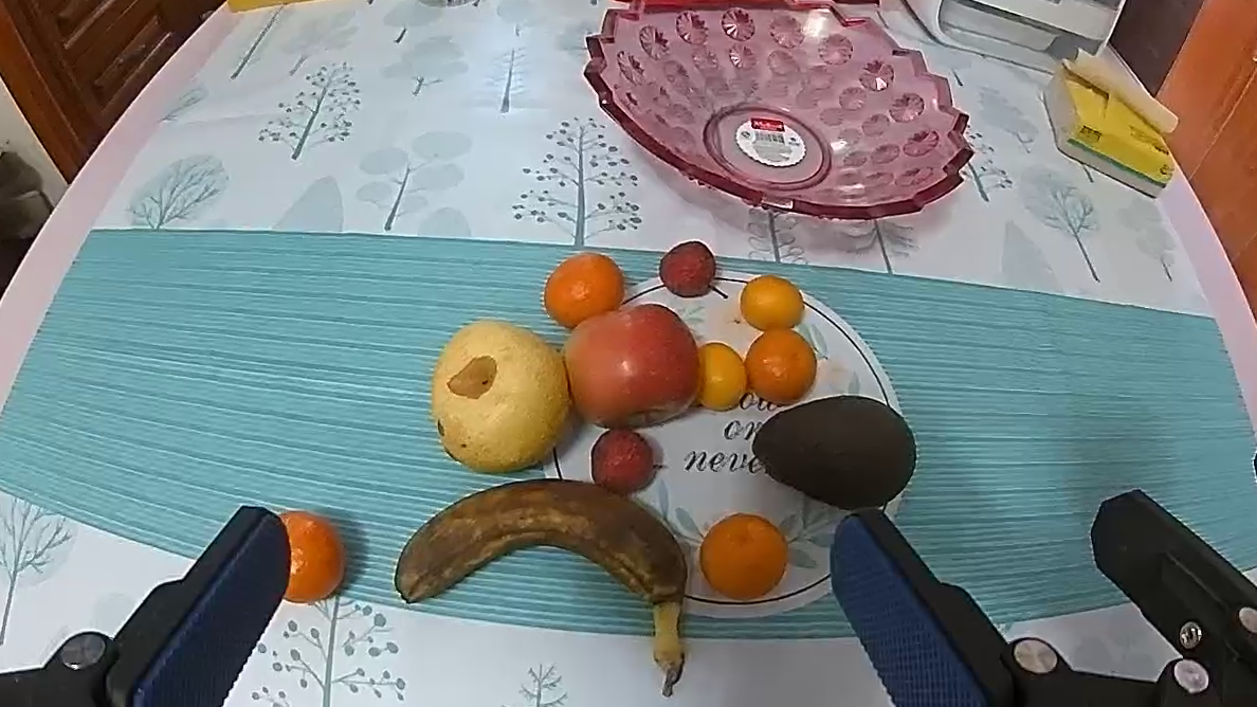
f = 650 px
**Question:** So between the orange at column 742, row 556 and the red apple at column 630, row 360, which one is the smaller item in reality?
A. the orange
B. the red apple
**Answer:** A

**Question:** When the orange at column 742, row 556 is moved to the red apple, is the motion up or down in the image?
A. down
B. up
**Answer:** B

